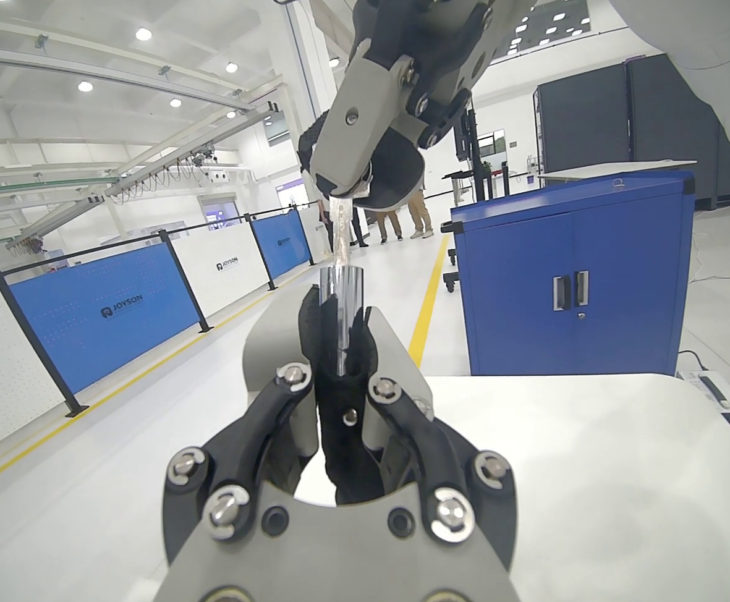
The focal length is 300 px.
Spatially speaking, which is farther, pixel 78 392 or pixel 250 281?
pixel 250 281

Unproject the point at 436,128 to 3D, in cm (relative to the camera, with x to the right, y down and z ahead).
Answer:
(3.3, -7.9, 13.9)

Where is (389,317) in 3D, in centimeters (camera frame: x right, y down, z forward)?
(19.6, 14.1, 245.9)

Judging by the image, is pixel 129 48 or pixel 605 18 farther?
pixel 605 18

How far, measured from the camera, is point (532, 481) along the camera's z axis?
330mm

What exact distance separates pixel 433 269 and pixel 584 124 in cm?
206.3

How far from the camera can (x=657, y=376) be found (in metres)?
0.432

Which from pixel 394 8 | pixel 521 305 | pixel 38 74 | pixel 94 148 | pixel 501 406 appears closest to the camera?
pixel 394 8

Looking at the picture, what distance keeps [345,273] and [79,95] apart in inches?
221.54

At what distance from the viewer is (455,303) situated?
2.421 m

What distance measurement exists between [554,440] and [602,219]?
0.758 m

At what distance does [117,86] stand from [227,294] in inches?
128.07

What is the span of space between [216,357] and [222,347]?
21.5 centimetres

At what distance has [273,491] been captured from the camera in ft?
0.206

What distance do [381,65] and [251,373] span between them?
11.8cm

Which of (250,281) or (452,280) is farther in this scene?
(250,281)

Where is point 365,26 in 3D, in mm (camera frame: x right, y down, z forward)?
(1, -106, 114)

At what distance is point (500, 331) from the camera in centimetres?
105.0

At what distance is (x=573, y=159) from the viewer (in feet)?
10.479

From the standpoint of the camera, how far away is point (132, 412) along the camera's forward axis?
191.0 centimetres

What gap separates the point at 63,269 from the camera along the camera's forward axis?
210.1 cm

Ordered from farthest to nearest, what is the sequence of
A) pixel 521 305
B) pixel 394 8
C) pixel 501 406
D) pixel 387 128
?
pixel 521 305 > pixel 501 406 > pixel 387 128 > pixel 394 8

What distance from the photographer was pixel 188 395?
197.3cm
